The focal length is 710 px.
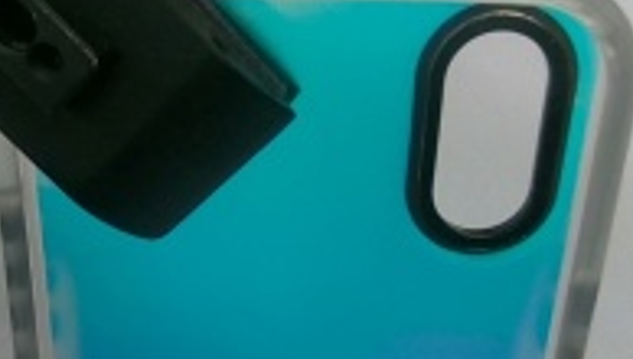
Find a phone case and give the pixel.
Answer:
(311,344)

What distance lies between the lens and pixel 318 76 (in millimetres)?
92

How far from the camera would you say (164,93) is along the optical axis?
0.071m

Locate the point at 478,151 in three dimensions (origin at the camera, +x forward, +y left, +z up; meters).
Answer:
(0.259, -0.057, 0.010)

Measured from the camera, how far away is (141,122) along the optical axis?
7.1cm

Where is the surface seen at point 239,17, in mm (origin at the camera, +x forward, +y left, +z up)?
(89, 10, 20)

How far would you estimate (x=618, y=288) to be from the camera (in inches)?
9.07

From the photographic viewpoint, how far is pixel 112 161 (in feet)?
0.239

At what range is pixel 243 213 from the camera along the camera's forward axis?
0.098 meters

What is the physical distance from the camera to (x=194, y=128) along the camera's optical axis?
0.242 feet

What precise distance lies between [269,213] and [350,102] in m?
0.019

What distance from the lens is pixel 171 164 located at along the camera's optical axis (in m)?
0.075

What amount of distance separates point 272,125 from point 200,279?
3.3 cm
